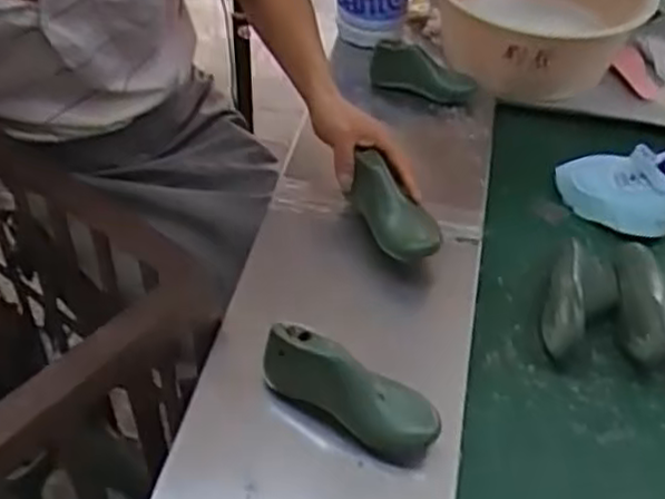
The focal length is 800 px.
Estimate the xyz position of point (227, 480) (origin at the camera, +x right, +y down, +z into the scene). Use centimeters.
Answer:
(-8.9, 19.7, 68.6)

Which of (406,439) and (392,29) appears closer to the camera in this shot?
(406,439)

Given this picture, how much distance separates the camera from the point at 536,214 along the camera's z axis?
97.0 centimetres

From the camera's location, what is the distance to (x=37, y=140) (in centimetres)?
100.0

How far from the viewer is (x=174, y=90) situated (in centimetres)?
102.8

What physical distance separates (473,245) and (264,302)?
0.243 m

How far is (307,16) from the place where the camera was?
3.958 ft

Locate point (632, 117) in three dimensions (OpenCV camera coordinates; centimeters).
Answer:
(39.3, -17.3, 104.6)

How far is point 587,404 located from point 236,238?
0.464 meters

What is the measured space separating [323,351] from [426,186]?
0.389 m

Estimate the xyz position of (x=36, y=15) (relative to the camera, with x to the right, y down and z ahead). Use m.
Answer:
(-0.326, -0.258, 0.891)

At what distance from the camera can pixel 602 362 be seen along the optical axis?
2.678ft

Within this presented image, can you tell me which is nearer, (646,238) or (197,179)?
(646,238)

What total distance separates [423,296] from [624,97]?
0.444 m

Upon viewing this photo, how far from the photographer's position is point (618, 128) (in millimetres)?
1030

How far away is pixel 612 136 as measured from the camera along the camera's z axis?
3.324 feet

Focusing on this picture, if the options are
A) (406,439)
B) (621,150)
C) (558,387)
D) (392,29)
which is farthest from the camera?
(392,29)

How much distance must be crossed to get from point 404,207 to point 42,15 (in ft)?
1.491

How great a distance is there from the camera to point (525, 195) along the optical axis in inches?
38.52

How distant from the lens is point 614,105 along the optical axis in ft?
3.495

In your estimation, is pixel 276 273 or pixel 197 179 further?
pixel 197 179

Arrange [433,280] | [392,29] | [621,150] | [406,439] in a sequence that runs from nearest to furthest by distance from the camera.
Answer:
[406,439] < [433,280] < [621,150] < [392,29]

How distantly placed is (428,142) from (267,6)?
337 millimetres
